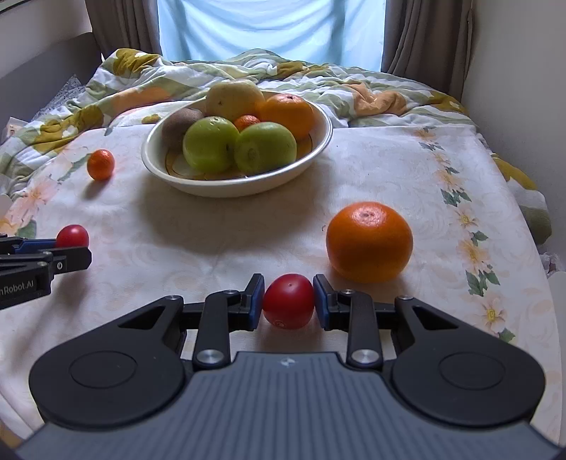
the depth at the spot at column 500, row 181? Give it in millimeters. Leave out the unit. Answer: 231
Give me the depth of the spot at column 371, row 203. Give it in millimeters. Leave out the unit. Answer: 171
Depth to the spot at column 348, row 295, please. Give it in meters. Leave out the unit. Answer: 0.098
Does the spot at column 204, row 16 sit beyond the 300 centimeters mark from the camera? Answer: No.
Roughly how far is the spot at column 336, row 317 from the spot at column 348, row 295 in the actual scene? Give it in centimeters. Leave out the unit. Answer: 1.0
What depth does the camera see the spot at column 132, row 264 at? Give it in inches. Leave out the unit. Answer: 7.1
